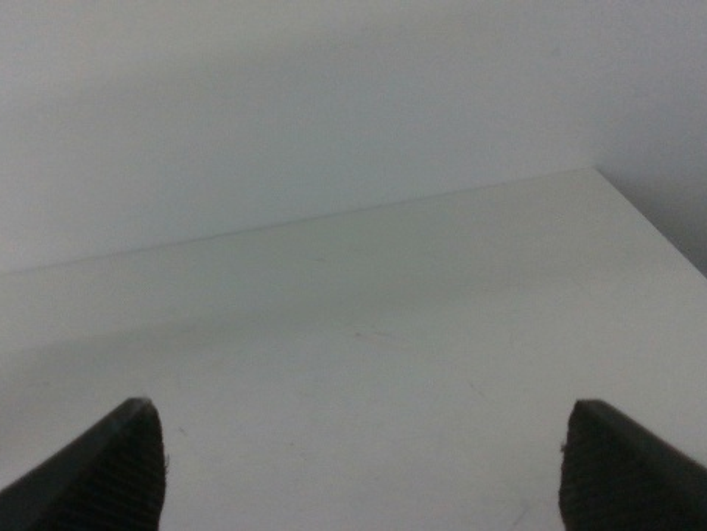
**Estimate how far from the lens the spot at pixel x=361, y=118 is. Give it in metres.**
0.624 m

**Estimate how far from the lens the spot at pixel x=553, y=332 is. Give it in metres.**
0.441 m

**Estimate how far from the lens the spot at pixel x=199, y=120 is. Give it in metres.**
0.615 m

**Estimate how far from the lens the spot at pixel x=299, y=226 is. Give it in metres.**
0.658 m

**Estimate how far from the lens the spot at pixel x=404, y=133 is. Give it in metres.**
0.634 m

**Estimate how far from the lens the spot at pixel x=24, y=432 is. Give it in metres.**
0.432 m

